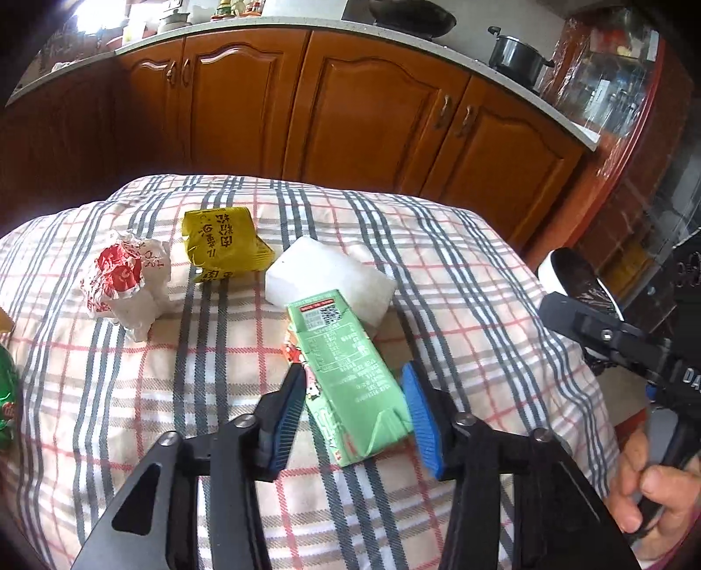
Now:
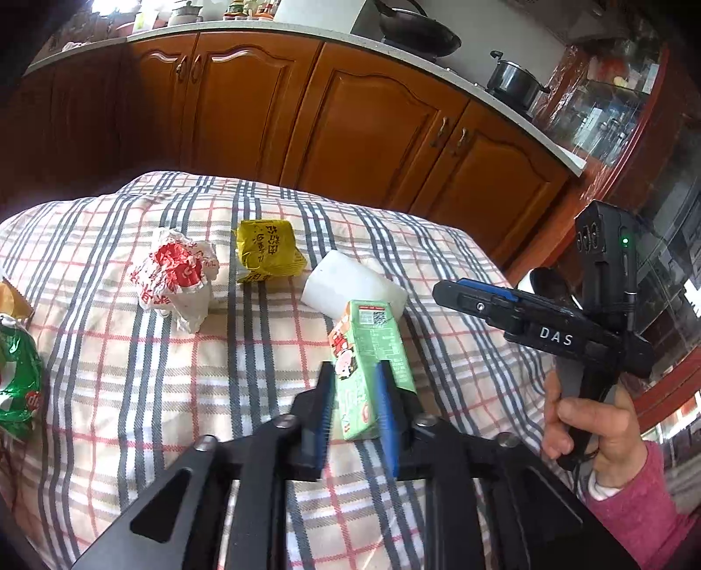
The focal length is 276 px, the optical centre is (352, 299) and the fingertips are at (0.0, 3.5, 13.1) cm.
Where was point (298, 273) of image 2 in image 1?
[263, 267]
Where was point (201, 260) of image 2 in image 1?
[143, 260]
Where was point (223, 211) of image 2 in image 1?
[192, 207]
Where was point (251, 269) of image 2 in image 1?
[200, 266]
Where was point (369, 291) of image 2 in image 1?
[341, 283]
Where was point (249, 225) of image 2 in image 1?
[194, 215]
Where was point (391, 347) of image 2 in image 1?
[357, 349]
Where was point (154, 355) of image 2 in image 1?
[109, 366]
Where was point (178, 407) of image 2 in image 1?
[123, 424]
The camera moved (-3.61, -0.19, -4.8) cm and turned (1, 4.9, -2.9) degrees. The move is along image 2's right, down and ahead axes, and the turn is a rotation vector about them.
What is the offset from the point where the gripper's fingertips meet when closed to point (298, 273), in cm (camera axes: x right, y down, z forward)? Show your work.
In image 1: (263, 267)
Lens distortion: small
Corrected for the turn = (263, 267) rotated by (-1, -4.9, 2.9) degrees = (238, 266)
Shift in x = 238 - 298 = -60 px
Pixels from centre = 238 - 352 = -114 px
Depth = (focal length * move right - pixels from centre * move ahead) / shift = (276 * (-3.61) - (-114) * (-4.8)) / (-60) = (-996.36 - 547.2) / (-60) = -1543.56 / (-60) = 25.7 cm
Right of the camera ~ -5.2 cm
Down from the camera ~ -2.5 cm
Offset = (right, down, depth) - fingertips = (-5.2, -2.5, 25.7) - (0.0, 3.5, 13.1) = (-5.2, -6.0, 12.6) cm
Would closing now pinch that exact spot? no
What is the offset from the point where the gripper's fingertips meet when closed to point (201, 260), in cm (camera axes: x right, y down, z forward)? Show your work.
In image 1: (143, 260)
Lens distortion: too large to triangulate
Depth ~ 17.3 cm
Right of the camera ~ -10.7 cm
Down from the camera ~ -2.8 cm
Offset = (right, down, depth) - fingertips = (-10.7, -2.8, 17.3) - (0.0, 3.5, 13.1) = (-10.7, -6.3, 4.2) cm
Would closing now pinch that exact spot? no
